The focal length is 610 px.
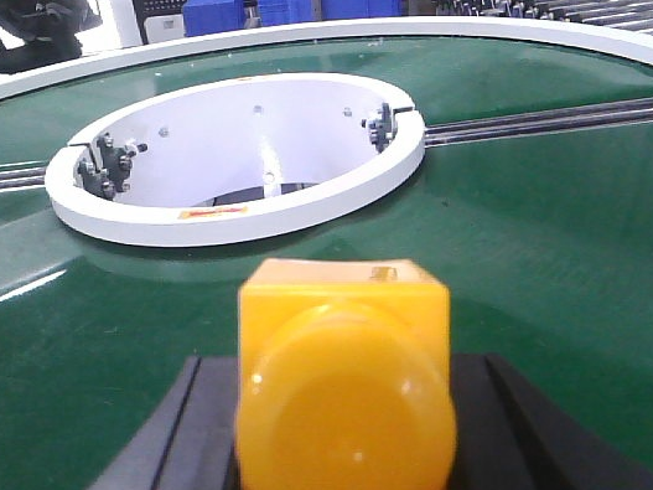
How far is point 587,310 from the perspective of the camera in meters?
0.552

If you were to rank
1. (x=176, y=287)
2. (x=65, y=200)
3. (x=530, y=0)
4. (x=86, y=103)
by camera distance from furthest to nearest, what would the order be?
(x=530, y=0), (x=86, y=103), (x=65, y=200), (x=176, y=287)

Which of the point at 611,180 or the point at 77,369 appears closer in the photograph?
the point at 77,369

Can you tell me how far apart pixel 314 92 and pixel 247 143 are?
0.182 metres

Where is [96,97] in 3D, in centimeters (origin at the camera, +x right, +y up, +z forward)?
(-52.6, 33.8, 141.8)

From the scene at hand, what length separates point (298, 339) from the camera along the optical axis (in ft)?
0.270

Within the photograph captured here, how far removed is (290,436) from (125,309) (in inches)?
23.49

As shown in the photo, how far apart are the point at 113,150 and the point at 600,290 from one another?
804mm

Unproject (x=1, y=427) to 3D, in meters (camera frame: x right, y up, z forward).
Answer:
(-0.264, -0.148, 0.510)

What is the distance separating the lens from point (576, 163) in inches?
32.52

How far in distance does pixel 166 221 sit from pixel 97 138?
0.394m

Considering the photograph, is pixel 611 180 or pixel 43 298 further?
pixel 611 180

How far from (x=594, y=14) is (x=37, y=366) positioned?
1.781 metres

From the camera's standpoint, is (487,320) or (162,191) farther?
(162,191)

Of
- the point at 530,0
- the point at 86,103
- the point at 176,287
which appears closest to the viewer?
the point at 176,287

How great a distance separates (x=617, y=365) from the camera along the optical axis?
48.9 cm

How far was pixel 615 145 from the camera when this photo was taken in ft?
2.822

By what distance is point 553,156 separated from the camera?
852 millimetres

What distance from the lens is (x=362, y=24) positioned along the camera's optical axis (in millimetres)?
1673

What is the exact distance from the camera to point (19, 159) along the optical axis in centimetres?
109.2

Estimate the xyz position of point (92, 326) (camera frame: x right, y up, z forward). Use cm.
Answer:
(-23.3, -8.2, 62.2)

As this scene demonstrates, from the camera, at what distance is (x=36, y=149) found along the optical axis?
3.708ft

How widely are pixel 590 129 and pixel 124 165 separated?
2.485ft
